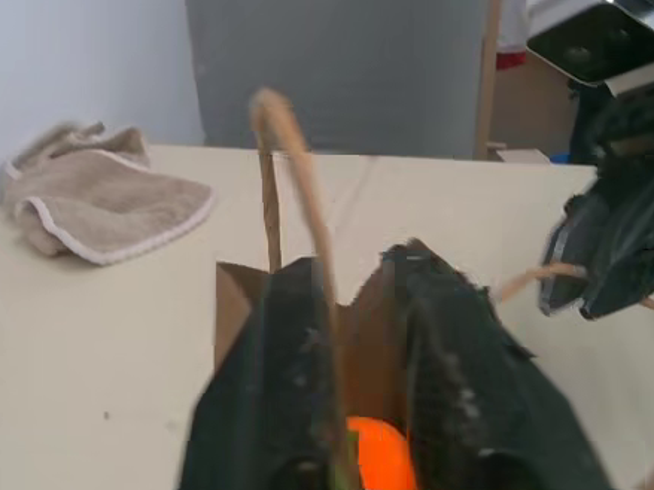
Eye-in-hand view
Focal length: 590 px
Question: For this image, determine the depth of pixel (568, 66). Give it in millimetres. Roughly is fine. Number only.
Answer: 224

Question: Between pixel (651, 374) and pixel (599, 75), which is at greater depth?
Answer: pixel (651, 374)

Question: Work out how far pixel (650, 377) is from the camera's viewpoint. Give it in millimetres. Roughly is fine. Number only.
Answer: 362

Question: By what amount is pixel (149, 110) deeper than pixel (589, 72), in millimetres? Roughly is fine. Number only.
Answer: 637

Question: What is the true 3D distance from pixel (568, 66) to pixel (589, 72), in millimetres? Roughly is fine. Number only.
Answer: 9

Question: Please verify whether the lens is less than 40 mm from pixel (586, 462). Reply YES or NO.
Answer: NO.

